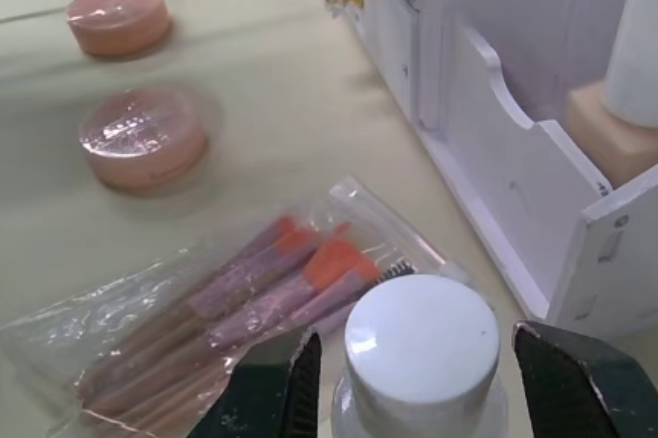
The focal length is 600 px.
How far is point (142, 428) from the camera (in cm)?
18.9
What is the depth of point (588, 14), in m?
0.23
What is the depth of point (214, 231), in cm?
24.5
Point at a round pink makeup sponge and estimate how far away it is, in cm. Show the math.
Location: (144, 138)
Edge pixels: (87, 160), (198, 116)
Size in the image = sqrt((198 - 87)^2 + (160 - 116)^2) = 119 px
Physical size ≈ 5.1 cm
Depth = focal length * physical size / size in the image = 600 * 5.1 / 119 = 25.7 cm
